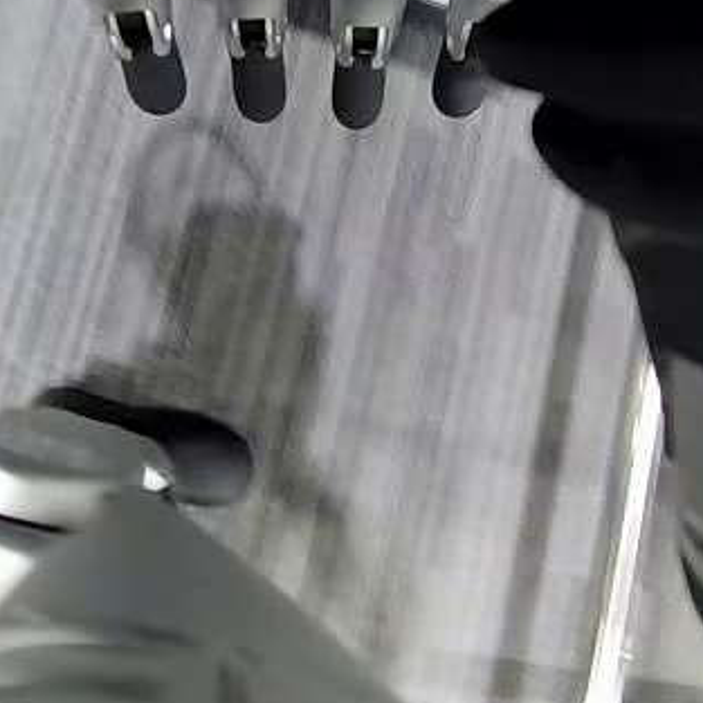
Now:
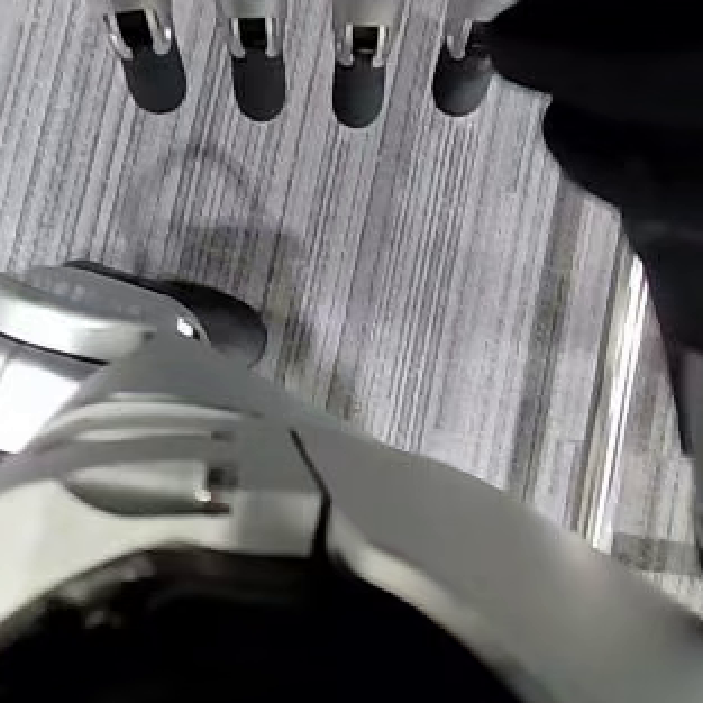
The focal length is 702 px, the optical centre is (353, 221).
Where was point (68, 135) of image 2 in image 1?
[51, 258]
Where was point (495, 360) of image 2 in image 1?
[493, 489]
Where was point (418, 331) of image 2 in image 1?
[413, 459]
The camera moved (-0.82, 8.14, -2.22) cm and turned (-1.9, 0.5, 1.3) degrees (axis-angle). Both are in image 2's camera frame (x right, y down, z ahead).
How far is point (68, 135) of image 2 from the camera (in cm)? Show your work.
Match in image 1: (51, 258)
Lens distortion: small
Without the rotation = (51, 258) rotated by (1.9, -0.5, -1.3) degrees = (45, 242)
Parallax in y = 242 - 135 = 107 px
Pixels from centre = 242 - 221 = 21 px
Depth = (focal length * move down - pixels from centre * move ahead) / parallax = (702 * 8.14 - 21 * (-2.22)) / 107 = (5714.28 - (-46.62)) / 107 = 5760.9 / 107 = 53.8 cm
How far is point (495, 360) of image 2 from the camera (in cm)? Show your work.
Match in image 1: (493, 489)
Lens distortion: small
Without the rotation = (493, 489) rotated by (1.9, -0.5, -1.3) degrees = (491, 459)
Parallax in y = 459 - 360 = 99 px
Pixels from centre = 459 - 221 = 238 px
Depth = (focal length * move down - pixels from centre * move ahead) / parallax = (702 * 8.14 - 238 * (-2.22)) / 99 = (5714.28 - (-528.36)) / 99 = 6242.64 / 99 = 63.1 cm
